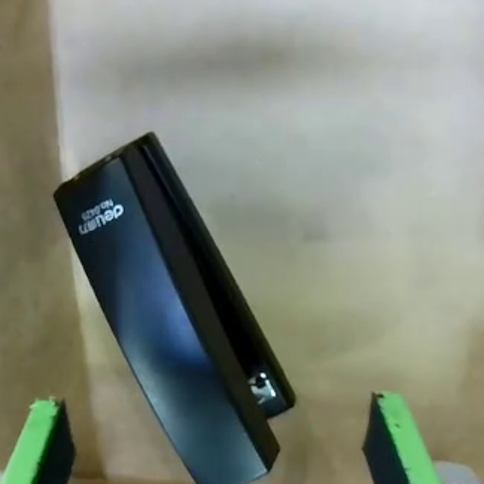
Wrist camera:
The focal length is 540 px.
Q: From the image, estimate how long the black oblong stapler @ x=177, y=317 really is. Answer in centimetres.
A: about 11.5 centimetres
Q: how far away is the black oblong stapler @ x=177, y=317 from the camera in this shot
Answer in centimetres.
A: about 16.6 centimetres
